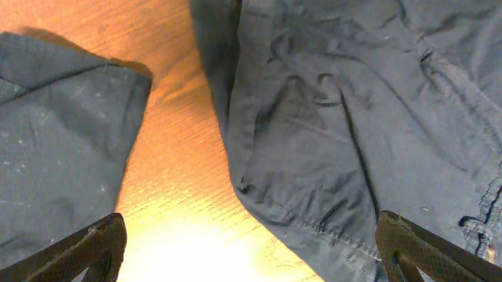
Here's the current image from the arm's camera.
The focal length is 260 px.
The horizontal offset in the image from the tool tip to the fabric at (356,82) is 10.6 centimetres to the right.
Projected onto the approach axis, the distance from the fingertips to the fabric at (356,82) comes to 18.2 centimetres.
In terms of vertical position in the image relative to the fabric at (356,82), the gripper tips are further down.
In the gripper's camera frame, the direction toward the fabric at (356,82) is up.
